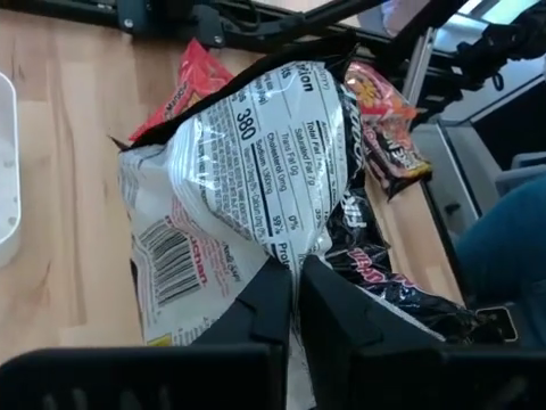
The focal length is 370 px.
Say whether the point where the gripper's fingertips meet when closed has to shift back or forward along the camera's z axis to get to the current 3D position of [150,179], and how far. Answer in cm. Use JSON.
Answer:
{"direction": "forward", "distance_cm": 2.7}

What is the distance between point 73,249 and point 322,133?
0.908 feet

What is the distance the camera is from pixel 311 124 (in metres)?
0.12

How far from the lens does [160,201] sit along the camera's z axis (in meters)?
0.13

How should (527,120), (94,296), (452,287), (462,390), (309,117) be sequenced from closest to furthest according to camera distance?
(462,390), (309,117), (94,296), (452,287), (527,120)

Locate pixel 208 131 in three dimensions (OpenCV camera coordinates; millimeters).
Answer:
(-22, -25, 128)

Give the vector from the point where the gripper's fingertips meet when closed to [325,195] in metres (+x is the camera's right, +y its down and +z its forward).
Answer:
(0.010, -0.023, 0.000)

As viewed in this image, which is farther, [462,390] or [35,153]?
[35,153]

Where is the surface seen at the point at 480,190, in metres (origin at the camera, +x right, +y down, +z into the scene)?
(1.086, -0.074, 1.961)

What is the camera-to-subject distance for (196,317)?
11.7 centimetres

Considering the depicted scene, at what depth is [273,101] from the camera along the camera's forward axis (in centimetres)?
12.6

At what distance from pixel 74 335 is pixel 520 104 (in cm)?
268.3

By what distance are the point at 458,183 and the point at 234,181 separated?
2.02 m

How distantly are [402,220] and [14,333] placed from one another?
1.526 ft

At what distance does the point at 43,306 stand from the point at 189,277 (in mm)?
234

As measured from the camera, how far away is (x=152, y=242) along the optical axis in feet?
0.43

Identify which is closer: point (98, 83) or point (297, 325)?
point (297, 325)

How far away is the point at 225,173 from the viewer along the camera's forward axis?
0.12 metres

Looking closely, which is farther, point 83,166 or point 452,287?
point 452,287

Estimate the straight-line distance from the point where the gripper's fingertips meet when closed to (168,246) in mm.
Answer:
46

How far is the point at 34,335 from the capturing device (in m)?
0.28

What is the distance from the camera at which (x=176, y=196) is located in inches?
4.81

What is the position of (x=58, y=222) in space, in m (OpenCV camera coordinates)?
(-0.188, 0.015, 0.314)

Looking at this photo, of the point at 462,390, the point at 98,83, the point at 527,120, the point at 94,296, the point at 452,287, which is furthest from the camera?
the point at 527,120

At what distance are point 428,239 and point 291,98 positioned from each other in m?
0.47

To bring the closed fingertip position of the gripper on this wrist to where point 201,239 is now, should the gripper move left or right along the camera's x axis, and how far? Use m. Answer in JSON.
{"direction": "left", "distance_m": 0.029}

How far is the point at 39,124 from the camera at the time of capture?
33.8 centimetres
